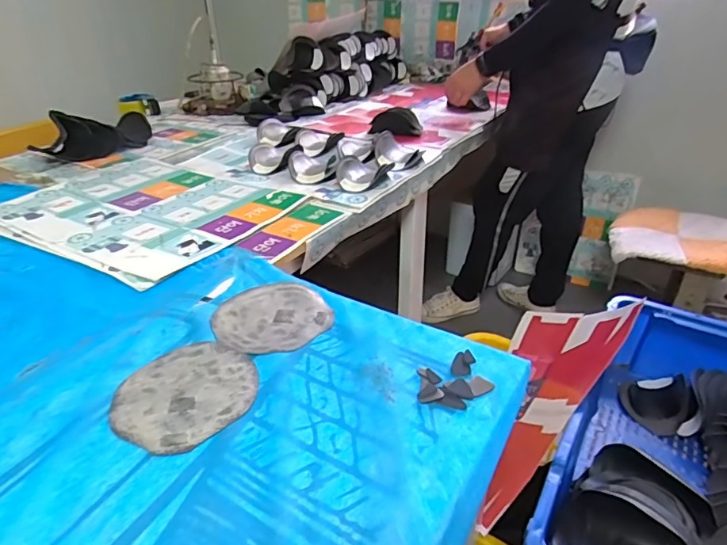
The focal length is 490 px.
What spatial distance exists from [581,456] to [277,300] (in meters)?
0.657

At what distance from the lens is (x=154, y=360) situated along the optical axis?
593 millimetres

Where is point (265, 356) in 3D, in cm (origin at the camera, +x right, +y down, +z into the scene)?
(-11.7, 10.1, 58.9)

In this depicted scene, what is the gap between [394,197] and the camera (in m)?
1.145

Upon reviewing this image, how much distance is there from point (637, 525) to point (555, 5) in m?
1.301

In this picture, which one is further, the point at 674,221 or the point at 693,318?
the point at 674,221

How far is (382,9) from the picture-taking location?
259.5 cm

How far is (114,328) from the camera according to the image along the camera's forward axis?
25.52 inches

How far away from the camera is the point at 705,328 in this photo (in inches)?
39.18

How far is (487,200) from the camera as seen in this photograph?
1.795 m

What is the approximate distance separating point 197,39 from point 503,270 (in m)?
1.703

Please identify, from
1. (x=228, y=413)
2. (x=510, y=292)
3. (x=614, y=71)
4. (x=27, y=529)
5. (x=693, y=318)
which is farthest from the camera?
(x=510, y=292)

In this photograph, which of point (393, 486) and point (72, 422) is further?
point (72, 422)

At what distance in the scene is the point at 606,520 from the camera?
616 millimetres

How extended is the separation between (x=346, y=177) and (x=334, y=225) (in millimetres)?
215

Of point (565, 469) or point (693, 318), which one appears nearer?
point (565, 469)

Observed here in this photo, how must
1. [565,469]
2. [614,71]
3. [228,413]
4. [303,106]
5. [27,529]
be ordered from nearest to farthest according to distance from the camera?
[27,529] < [228,413] < [565,469] < [614,71] < [303,106]

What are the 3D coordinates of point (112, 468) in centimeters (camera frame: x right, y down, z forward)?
(-23.5, 18.4, 46.0)

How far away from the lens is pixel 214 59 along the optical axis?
6.165ft

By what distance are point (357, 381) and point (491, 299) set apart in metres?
1.679

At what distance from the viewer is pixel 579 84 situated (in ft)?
4.825

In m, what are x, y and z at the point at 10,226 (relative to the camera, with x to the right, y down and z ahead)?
(-0.683, -0.090, 0.948)

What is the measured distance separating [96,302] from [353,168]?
0.636 metres
